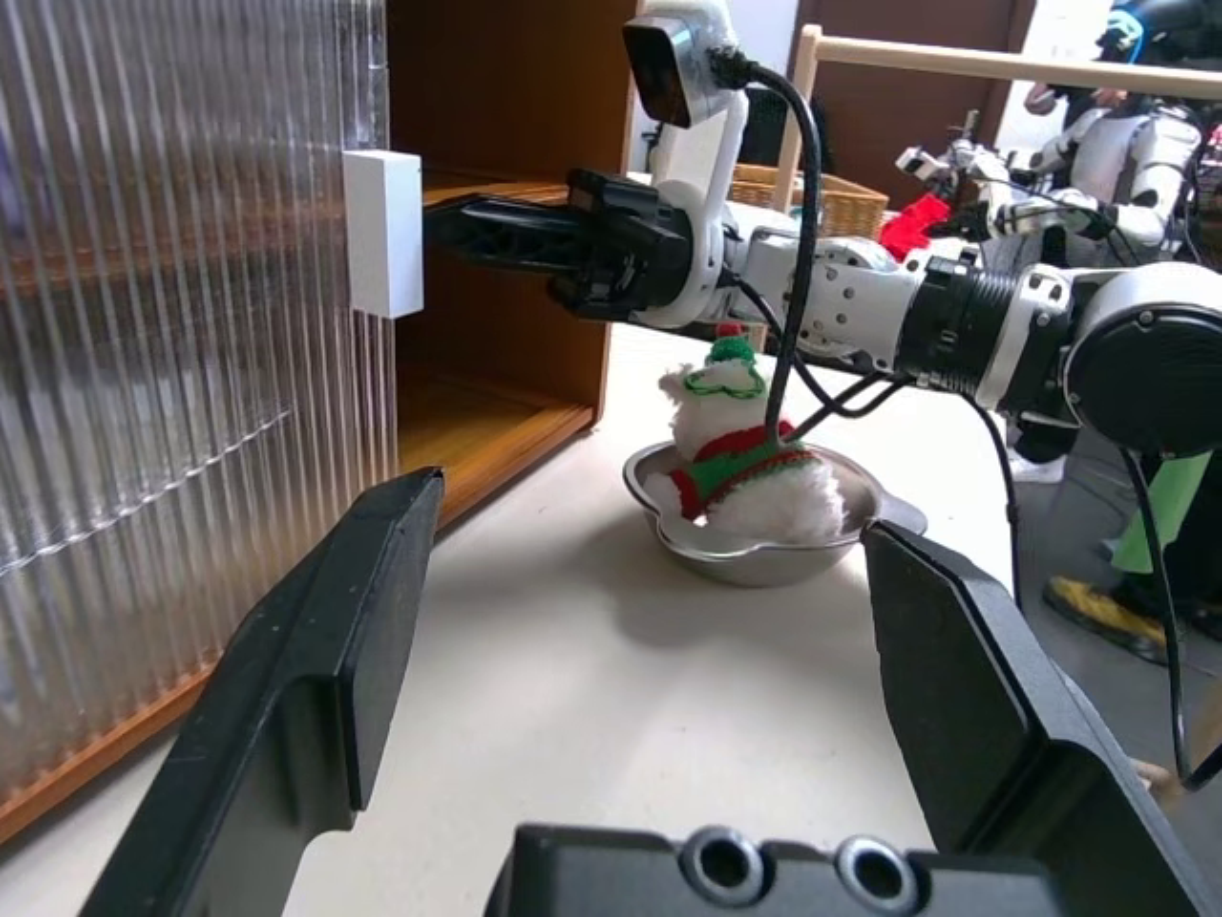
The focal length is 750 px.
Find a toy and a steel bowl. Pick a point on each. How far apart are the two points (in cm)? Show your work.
Toy: pixel (753, 488), depth: about 35.7 cm
Steel bowl: pixel (718, 554), depth: about 34.6 cm
Gap in the image plane: about 3.5 cm
Depth gap = 35.7 - 34.6 = 1.1 cm
Straight-line distance = sqrt(gap in the image plane^2 + depth gap^2) = sqrt(3.5^2 + 1.1^2) = 3.7 cm
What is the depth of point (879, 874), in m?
0.060
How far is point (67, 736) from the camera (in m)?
0.214
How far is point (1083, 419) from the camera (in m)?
0.288
